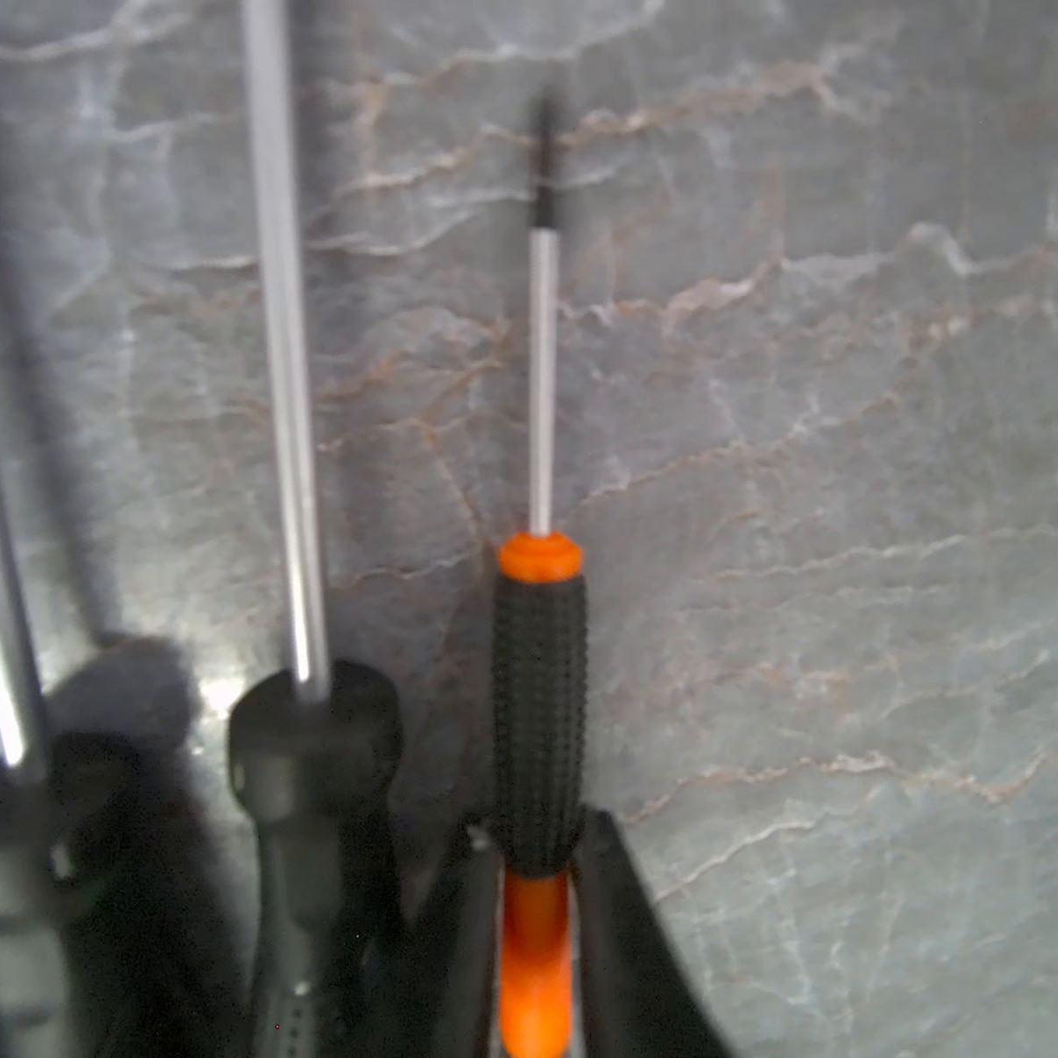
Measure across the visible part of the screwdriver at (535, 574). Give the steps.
Physical span ≈ 1.1 cm
Endpoints: (498, 574), (582, 574)
Apparent span = 582 - 498 = 84 px
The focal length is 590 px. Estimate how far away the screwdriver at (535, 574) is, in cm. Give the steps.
Distance from the camera = focal length * physical span / apparent span = 590 * 1.1 / 84 = 7.7 cm
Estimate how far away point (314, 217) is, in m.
0.069
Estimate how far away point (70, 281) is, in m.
0.066
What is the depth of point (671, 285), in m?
0.079
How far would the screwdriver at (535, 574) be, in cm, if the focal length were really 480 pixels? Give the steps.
Distance from the camera = focal length * physical span / apparent span = 480 * 1.1 / 84 = 6.3 cm
